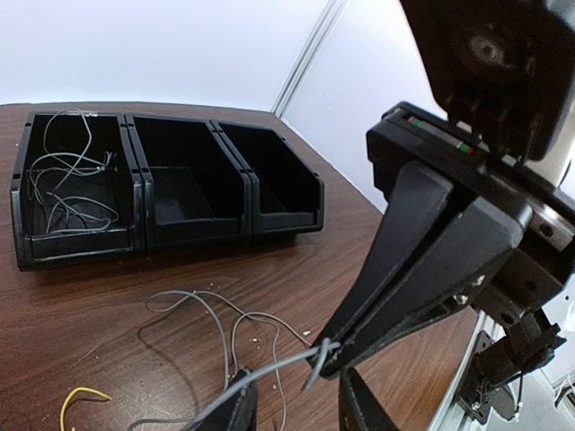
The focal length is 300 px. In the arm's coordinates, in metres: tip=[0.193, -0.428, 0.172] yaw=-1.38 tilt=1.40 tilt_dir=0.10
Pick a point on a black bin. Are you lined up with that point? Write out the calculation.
Black bin: at (196, 186)
Where the gripper would land if lowered vertically: (298, 380)
Gap right in the image ≈ -0.085 m
Gap up in the image ≈ 0.308 m
Image right, in the arm's axes = (cos(yaw), sin(yaw)) = (cos(-1.38), sin(-1.38)) = (0.190, -0.982)
Image up, in the arm's axes = (-sin(yaw), cos(yaw)) = (0.982, 0.190)
Move = gap right * image right + gap up * image up = -0.085 * (0.190, -0.982) + 0.308 * (0.982, 0.190) = (0.286, 0.142) m
Goal = tip + move = (0.193, -0.428) + (0.286, 0.142) = (0.479, -0.286) m
Distance to move = sqrt(0.286^2 + 0.142^2) = 0.319 m
Lined up (within 0.02 m)? 0.319 >= 0.02, so no
